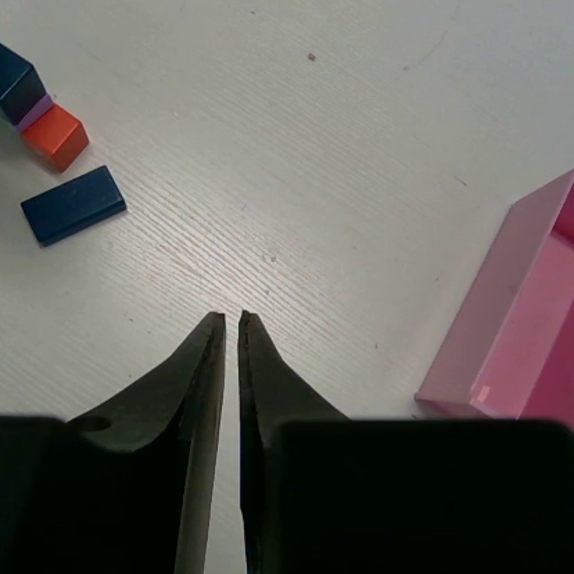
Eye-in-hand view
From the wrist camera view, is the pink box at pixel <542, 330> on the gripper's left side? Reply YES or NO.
NO.
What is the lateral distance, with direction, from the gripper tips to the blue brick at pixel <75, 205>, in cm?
11.0cm left.
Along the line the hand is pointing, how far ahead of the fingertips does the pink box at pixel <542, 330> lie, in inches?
Approximately 5.0in.
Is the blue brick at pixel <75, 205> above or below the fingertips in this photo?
Above.
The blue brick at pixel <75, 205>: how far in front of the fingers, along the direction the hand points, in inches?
Approximately 6.6in.
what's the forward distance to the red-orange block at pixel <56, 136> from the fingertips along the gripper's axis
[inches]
Approximately 7.7in.
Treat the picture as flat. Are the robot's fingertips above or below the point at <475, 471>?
Above.
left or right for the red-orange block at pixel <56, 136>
Left.
